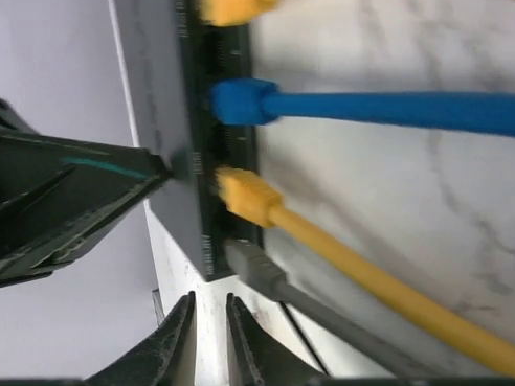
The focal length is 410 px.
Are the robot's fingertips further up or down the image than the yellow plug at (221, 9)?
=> down
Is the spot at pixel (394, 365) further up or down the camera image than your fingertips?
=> down
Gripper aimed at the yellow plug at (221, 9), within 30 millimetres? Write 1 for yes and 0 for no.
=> 0
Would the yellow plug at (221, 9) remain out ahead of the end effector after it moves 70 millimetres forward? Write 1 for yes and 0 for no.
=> 0
